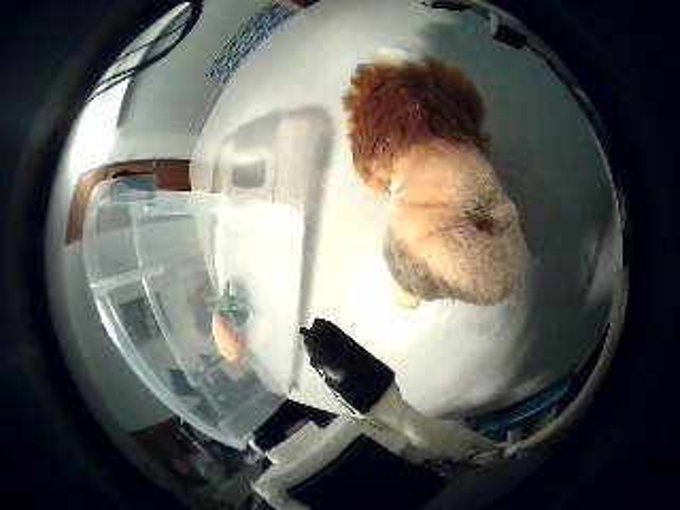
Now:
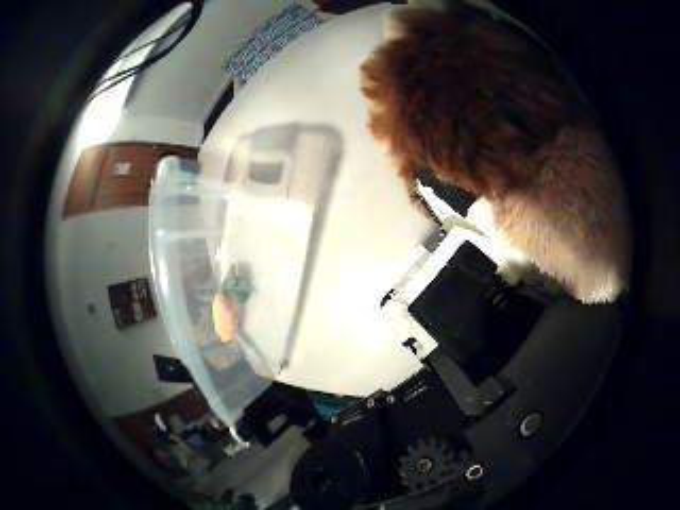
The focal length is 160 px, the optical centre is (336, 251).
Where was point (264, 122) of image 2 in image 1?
[245, 119]
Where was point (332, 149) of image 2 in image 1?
[321, 136]
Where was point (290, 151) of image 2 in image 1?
[271, 146]
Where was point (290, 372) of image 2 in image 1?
[300, 392]
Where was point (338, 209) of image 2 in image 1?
[333, 208]
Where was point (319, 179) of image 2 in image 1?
[307, 173]
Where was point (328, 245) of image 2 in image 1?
[325, 254]
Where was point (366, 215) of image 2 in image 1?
[369, 213]
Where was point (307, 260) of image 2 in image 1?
[303, 273]
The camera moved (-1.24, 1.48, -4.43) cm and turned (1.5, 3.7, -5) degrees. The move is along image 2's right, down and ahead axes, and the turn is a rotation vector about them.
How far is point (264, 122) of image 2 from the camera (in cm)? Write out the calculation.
Same point in image 1: (245, 119)
Lens distortion: too large to triangulate
Depth by eye ≈ 25.2 cm
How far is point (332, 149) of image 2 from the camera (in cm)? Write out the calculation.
Same point in image 1: (321, 136)
Lens distortion: too large to triangulate
Depth by eye ≈ 19.6 cm
